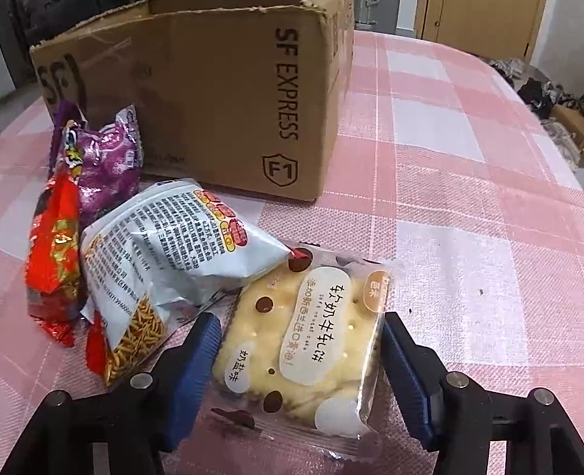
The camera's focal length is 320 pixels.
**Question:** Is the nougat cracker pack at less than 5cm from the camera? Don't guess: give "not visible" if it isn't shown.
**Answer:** no

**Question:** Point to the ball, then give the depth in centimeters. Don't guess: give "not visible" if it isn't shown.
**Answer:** not visible

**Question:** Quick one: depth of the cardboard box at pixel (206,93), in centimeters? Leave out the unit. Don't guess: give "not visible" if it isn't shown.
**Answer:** 14.1

